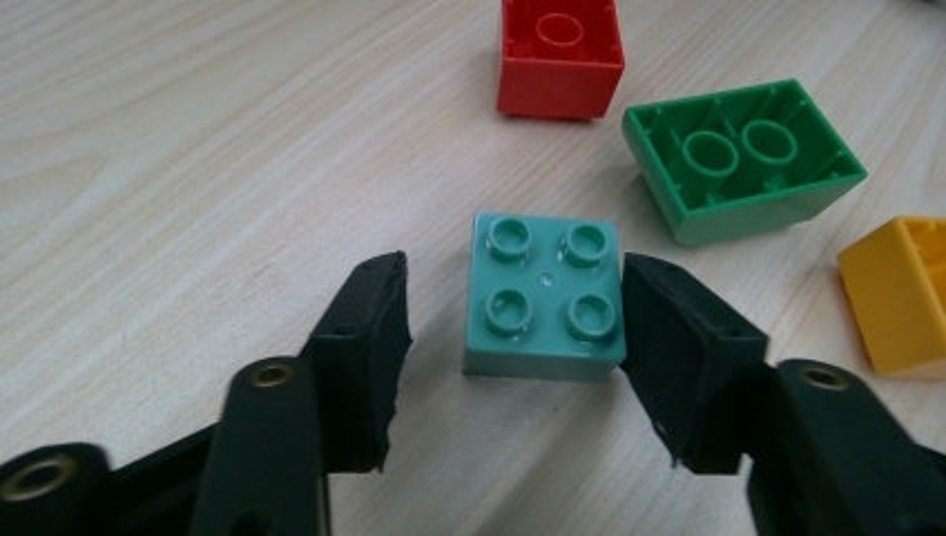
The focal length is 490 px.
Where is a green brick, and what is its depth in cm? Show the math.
Pixel: (741, 161)
Edges: (645, 179), (845, 143)
Apparent size = sqrt((845 - 645)**2 + (179 - 143)**2) = 203 px
Actual size ~ 4.8 cm
Distance = focal length * actual size / apparent size = 490 * 4.8 / 203 = 11.6 cm
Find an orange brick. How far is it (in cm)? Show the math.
Pixel: (900, 293)
Edges: (892, 219), (892, 376)
Apparent size = 376 - 219 = 157 px
Actual size ~ 3.5 cm
Distance = focal length * actual size / apparent size = 490 * 3.5 / 157 = 10.9 cm
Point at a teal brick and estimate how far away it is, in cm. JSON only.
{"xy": [545, 300], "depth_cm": 9.2}
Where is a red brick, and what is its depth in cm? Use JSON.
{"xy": [561, 56], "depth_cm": 13.2}
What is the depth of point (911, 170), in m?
0.144
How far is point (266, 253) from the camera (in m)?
0.122
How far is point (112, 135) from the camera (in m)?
0.136
